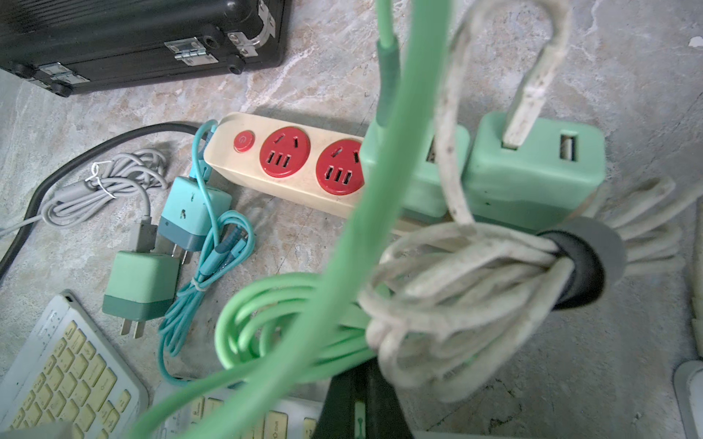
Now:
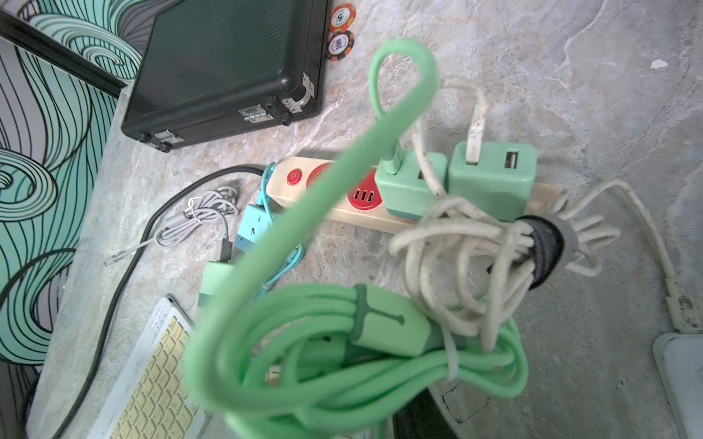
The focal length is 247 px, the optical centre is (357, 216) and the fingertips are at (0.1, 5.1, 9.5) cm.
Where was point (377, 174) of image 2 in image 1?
[363, 149]
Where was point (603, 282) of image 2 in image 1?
[622, 299]
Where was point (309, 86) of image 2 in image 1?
[269, 20]
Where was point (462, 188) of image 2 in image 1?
[489, 182]
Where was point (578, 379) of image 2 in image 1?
[588, 412]
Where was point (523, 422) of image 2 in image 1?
out of view
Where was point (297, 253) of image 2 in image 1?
[247, 245]
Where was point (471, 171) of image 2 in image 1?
[509, 160]
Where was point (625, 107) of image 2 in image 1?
[658, 90]
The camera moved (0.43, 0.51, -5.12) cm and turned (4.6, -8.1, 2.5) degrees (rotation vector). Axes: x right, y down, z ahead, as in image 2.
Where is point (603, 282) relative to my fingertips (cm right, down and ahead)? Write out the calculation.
Match in image 1: (622, 299)
Lens distortion: small
With the camera's turn undone = (622, 299) rotated by (-4.6, 8.1, -2.5) degrees = (728, 325)
Parallax in x = 728 - 603 = 125 px
Pixels from centre = 728 - 357 = 371 px
Depth = (focal length * move right - pixels from centre * move ahead) / parallax = (247 * 0.43 - 371 * (-5.12)) / 125 = (106.21 - (-1899.52)) / 125 = 2005.73 / 125 = 16.0 cm
Right of the camera: about 16.0 cm
Down from the camera: about 4.0 cm
Offset = (right, down, depth) - fingertips = (16.0, 4.0, 16.0) - (0.1, 5.1, 9.5) = (15.9, -1.1, 6.5) cm
If I closed now, would that point be between the fingertips? no
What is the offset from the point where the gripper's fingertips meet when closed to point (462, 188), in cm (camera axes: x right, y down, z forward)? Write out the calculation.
Match in image 1: (489, 182)
Lens distortion: small
With the camera's turn undone = (489, 182) rotated by (-4.6, 8.1, -2.5) degrees = (535, 193)
Parallax in x = 535 - 462 = 73 px
Pixels from centre = 535 - 357 = 178 px
Depth = (focal length * move right - pixels from centre * move ahead) / parallax = (247 * 0.43 - 178 * (-5.12)) / 73 = (106.21 - (-911.36)) / 73 = 1017.57 / 73 = 13.9 cm
Right of the camera = (x - centre x) * depth / focal length = (462 - 357) * 13.9 / 247 = 5.9 cm
Down from the camera = (y - centre y) * depth / focal length = (188 - 216) * 13.9 / 247 = -1.6 cm
Offset = (right, down, depth) - fingertips = (5.9, -1.6, 13.9) - (0.1, 5.1, 9.5) = (5.8, -6.7, 4.4) cm
If I closed now, would that point be between the fingertips? no
